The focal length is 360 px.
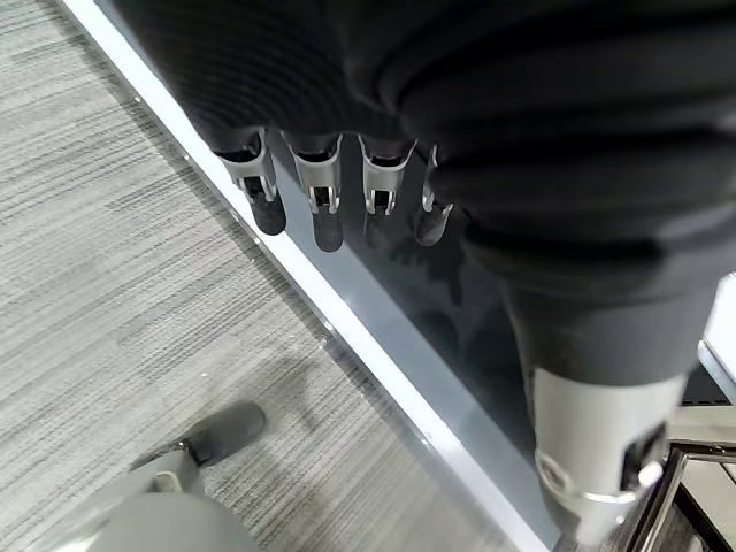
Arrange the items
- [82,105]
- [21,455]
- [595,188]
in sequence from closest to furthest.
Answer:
1. [595,188]
2. [21,455]
3. [82,105]

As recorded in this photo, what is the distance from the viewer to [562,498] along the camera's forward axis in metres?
0.084

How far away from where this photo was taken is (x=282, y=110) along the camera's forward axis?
2.97 inches

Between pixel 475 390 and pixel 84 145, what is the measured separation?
66.1 centimetres

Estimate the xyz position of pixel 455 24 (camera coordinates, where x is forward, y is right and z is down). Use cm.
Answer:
(4.6, 1.0, -3.5)

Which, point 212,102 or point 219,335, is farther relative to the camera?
point 219,335

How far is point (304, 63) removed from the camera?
0.205 ft

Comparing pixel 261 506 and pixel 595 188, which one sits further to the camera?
pixel 261 506

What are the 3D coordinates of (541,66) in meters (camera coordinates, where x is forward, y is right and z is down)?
(0.045, 0.020, -0.029)

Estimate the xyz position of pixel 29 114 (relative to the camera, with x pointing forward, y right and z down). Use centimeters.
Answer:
(52.0, -50.8, -26.7)

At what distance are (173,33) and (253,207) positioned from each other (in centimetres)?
9.7

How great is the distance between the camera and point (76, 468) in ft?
1.464

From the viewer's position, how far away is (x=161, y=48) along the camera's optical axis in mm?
64

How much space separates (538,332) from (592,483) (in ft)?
0.129

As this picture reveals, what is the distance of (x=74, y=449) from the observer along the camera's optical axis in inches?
17.69

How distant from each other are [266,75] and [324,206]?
0.105 m

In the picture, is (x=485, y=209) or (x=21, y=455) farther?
(x=21, y=455)

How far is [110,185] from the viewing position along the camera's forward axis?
20.81 inches

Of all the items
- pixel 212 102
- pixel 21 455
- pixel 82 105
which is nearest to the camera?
pixel 212 102

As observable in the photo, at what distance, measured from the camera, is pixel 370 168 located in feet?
0.473

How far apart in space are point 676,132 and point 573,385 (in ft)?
0.146

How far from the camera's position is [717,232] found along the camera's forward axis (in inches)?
1.91

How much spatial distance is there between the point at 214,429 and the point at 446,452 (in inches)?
12.33
